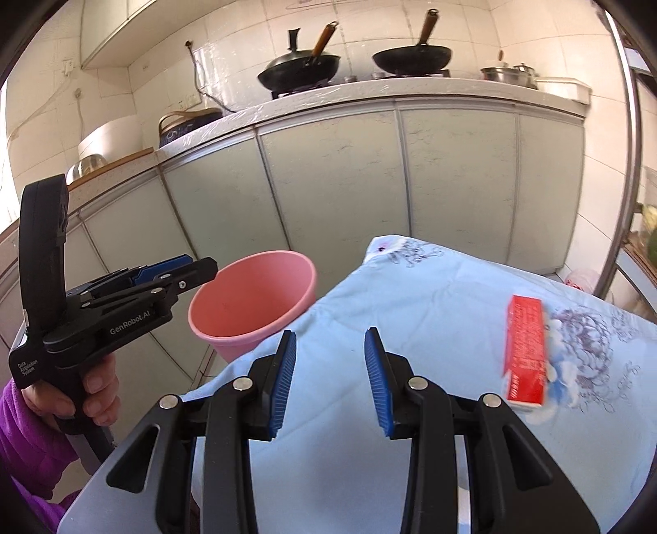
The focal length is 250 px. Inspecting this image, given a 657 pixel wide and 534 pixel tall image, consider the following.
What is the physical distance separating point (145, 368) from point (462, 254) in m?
0.818

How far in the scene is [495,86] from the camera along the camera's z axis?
458mm

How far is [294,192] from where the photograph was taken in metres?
0.729

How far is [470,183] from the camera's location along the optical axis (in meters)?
0.659

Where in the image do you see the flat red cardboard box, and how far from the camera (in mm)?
(525, 353), 183 mm

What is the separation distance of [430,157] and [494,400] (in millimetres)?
718

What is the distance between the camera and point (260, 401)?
0.073 metres

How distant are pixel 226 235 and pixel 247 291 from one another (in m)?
0.417

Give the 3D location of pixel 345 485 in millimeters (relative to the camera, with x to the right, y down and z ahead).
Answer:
(13, 176, 152)

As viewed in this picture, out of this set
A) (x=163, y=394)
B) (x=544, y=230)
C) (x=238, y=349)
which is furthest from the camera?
(x=544, y=230)

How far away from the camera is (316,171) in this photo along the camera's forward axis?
0.686m

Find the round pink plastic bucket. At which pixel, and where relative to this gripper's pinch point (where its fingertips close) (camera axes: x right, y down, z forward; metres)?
(250, 299), offset (-0.163, 0.022, 0.372)

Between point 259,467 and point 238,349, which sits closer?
point 259,467

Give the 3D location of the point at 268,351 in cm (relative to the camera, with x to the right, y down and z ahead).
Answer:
(-7.2, 9.5, 28.4)

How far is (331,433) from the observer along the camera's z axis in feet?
0.643

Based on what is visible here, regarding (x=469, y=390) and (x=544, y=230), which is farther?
(x=544, y=230)

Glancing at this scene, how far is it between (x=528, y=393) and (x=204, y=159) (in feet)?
2.939

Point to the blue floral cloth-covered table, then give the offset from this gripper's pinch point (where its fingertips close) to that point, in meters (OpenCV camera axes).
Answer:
(410, 296), offset (0.104, -0.004, 0.188)

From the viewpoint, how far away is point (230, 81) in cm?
96.1

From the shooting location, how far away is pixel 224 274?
0.462m
